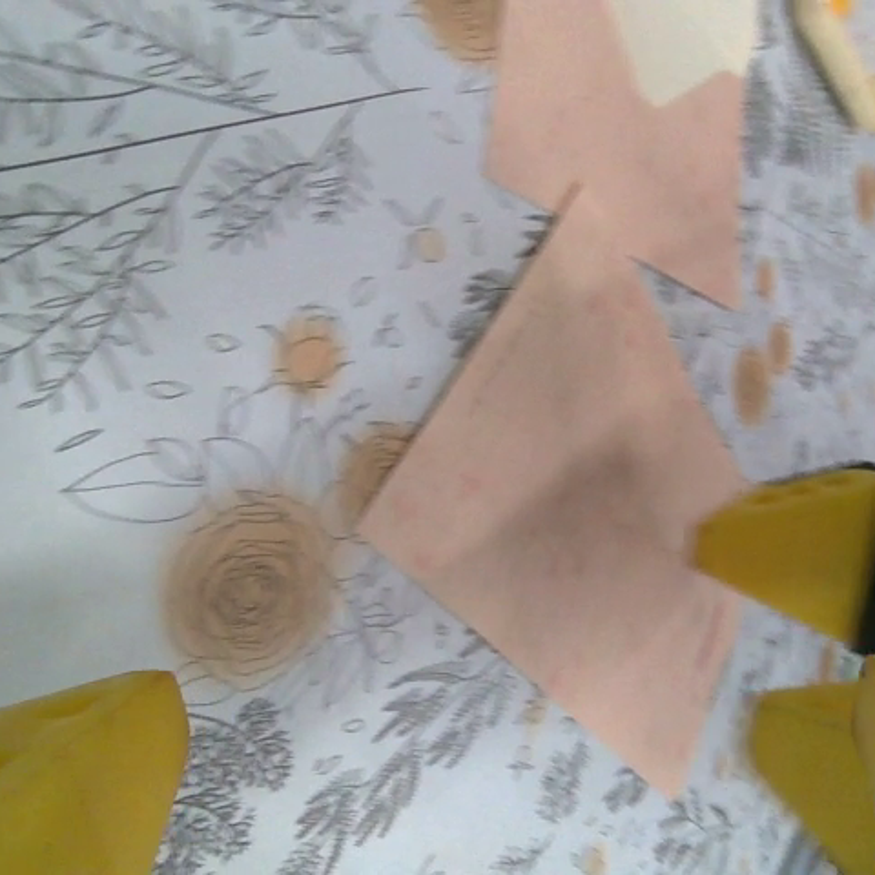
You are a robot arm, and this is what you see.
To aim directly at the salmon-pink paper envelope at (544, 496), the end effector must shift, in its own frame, down.
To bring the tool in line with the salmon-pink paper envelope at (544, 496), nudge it right.
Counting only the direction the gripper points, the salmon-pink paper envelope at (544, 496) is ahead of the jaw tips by 0.129 meters.
